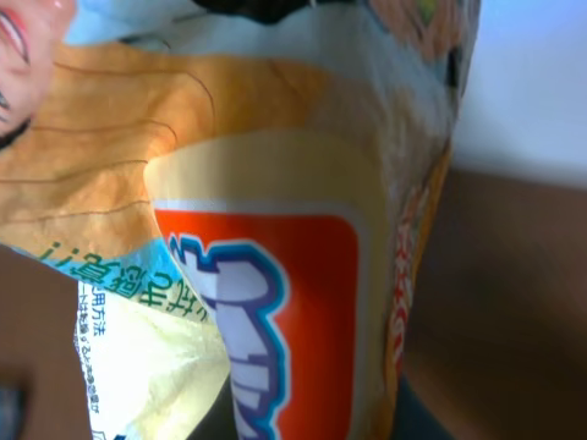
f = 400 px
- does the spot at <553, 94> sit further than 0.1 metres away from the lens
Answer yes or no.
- Yes
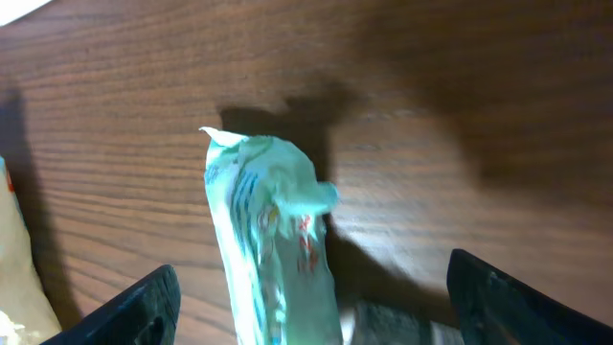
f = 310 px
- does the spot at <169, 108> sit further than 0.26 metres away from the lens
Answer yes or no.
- No
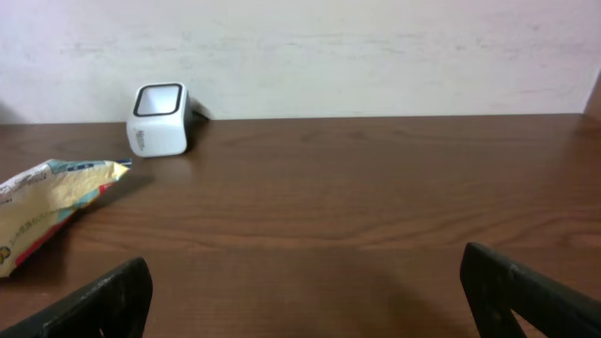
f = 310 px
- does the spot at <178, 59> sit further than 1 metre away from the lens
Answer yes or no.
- No
